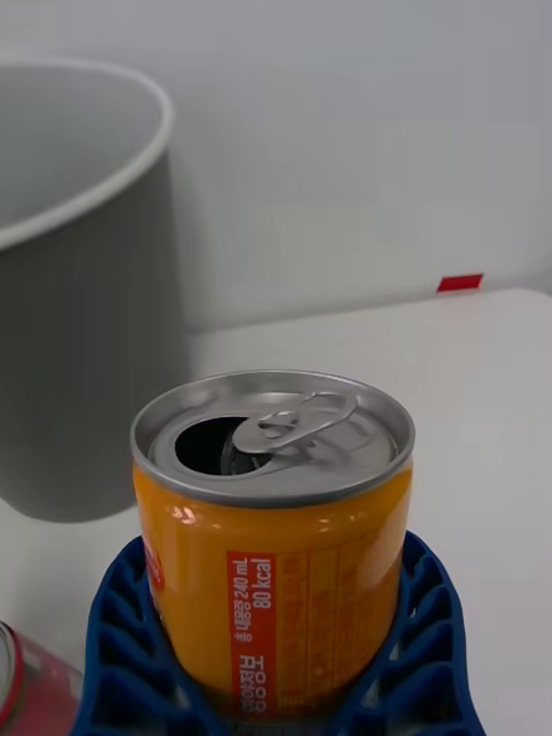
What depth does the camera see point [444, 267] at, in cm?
That's 46.4 centimetres.
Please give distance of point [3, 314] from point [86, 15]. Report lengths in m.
About 0.191 metres, straight-line.
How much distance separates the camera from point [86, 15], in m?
Its depth is about 0.269 metres.
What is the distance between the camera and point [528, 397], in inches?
It's roughly 16.0 inches from the lens.
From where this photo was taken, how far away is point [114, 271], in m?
I'd estimate 0.211 metres.
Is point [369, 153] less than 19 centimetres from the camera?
No.
